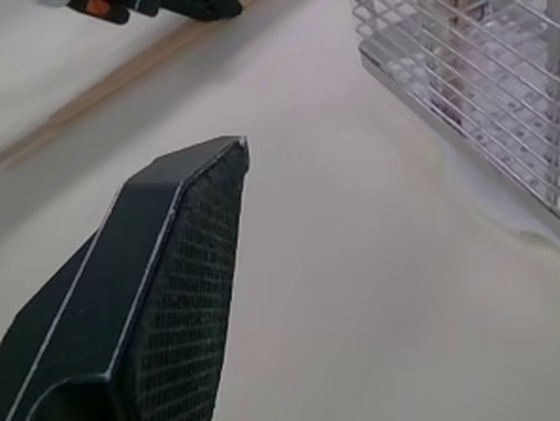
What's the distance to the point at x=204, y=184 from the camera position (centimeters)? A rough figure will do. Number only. 8
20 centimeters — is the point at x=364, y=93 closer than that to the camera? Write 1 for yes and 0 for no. 0
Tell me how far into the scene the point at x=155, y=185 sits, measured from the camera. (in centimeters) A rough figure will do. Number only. 8
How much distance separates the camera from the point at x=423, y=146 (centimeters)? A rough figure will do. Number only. 33
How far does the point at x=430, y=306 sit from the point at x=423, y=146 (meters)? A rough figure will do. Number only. 0.09
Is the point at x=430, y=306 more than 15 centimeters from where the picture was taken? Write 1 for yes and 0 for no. 1
